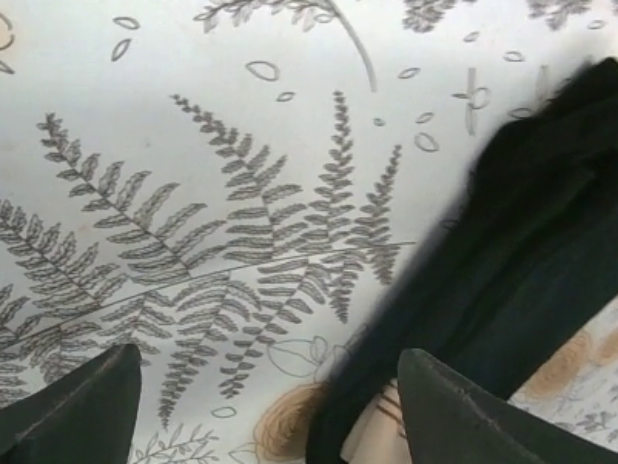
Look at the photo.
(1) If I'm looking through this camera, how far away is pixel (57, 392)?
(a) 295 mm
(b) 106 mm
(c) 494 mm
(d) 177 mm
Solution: b
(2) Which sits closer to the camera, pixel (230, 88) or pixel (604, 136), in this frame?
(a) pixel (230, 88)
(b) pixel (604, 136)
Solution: a
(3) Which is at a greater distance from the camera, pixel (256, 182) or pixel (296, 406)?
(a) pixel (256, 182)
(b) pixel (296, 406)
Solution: b
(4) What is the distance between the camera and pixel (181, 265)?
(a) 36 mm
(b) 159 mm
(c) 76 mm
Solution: b
